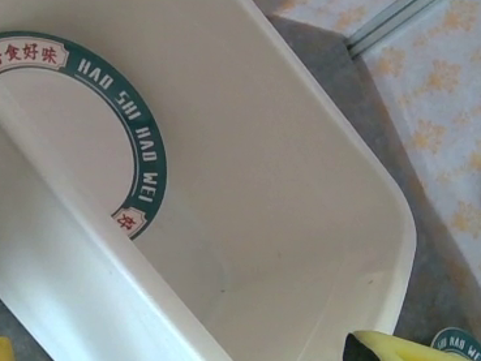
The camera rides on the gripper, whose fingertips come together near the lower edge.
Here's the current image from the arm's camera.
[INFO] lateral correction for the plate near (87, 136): Left
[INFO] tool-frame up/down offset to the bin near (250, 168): 11.4 cm down
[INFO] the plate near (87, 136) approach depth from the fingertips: 31.0 cm
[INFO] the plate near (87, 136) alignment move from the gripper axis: 7.3 cm to the left and 8.2 cm down
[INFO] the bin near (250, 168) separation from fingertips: 34.2 cm
